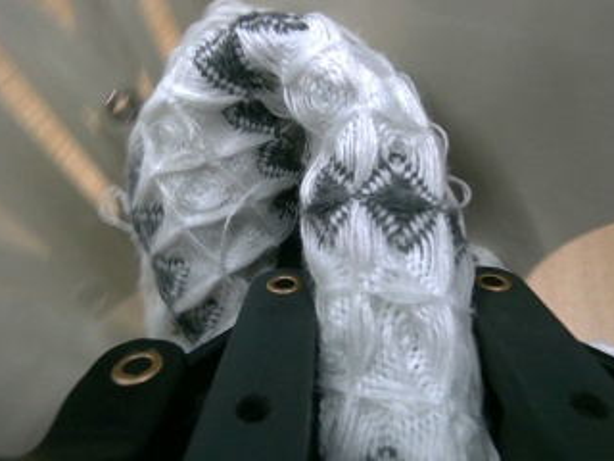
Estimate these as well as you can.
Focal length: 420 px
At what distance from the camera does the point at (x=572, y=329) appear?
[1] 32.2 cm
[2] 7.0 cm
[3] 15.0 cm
[3]
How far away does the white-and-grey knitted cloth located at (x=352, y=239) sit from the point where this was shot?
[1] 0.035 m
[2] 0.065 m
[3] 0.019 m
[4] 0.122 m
[2]
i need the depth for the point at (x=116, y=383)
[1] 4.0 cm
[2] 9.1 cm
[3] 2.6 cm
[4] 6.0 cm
[4]
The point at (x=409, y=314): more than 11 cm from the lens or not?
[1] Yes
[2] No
[2]
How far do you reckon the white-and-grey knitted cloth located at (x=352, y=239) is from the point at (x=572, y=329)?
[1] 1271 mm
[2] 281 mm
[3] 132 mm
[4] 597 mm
[3]
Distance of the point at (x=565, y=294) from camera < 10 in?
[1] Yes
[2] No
[1]
